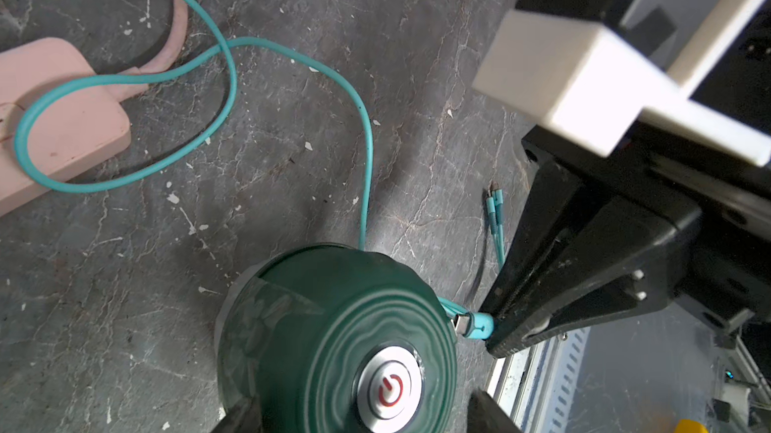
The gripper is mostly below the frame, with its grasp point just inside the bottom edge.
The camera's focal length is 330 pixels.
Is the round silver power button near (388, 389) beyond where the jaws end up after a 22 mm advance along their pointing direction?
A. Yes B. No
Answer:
B. No
